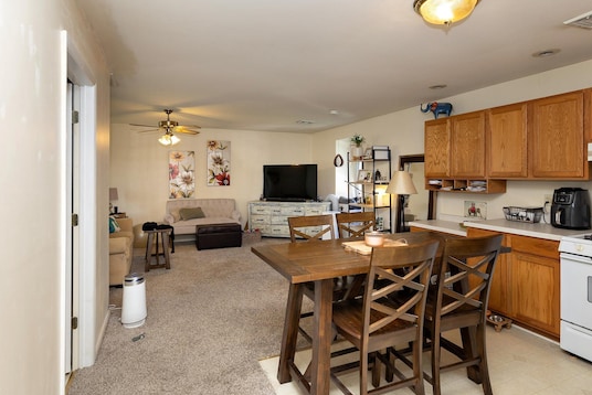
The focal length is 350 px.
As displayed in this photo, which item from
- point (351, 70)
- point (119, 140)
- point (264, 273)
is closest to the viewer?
point (351, 70)

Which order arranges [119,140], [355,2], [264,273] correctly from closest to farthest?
[355,2] < [264,273] < [119,140]

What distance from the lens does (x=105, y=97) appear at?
10.6 ft

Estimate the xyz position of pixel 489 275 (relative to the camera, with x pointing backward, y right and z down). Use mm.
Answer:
(-1937, 1103, 443)

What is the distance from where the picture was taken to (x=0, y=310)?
1.09m

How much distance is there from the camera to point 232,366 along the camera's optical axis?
2.55m

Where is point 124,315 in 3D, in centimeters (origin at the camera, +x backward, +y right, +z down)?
(-325, -154, 106)

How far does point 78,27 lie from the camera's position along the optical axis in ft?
7.37

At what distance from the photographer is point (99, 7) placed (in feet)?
7.73

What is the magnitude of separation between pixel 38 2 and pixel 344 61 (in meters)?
2.36

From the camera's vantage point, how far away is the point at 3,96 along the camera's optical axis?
3.72 ft

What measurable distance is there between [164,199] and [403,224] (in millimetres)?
4982

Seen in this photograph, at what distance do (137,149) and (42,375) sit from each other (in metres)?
6.47

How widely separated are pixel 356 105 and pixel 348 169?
1.92m

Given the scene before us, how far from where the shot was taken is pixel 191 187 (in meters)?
7.76

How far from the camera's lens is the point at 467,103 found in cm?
428

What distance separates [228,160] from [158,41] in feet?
16.9

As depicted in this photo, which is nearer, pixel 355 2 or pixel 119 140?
pixel 355 2

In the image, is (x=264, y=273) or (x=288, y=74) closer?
(x=288, y=74)

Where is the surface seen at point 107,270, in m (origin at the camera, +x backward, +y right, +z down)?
(-3.28, -1.69, 0.67)

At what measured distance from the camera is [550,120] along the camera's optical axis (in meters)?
3.04

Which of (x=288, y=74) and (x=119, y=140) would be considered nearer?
(x=288, y=74)

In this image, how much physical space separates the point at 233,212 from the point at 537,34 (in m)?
6.29
